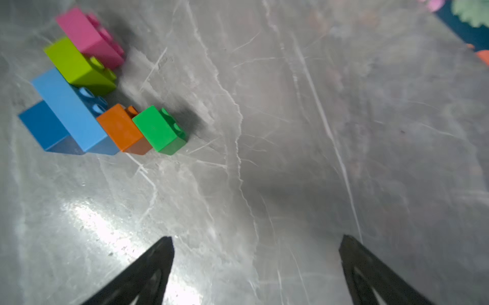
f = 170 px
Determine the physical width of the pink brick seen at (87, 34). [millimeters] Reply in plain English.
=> That'd be about 27 millimetres.
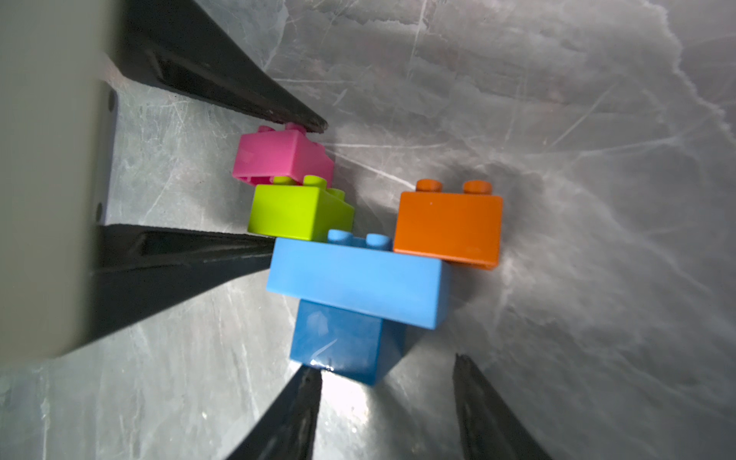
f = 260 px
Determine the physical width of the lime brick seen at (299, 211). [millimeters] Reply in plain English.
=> That'd be about 25 millimetres.
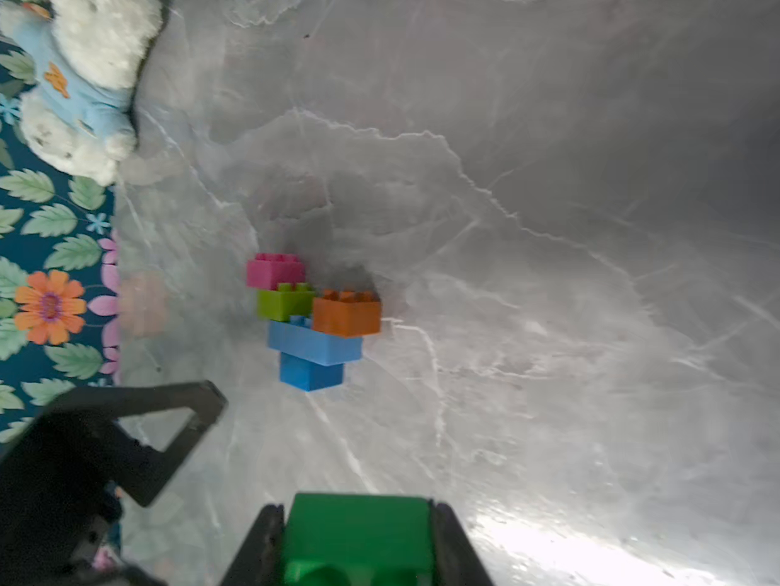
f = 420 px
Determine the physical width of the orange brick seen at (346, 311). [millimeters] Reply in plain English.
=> That'd be about 29 millimetres.
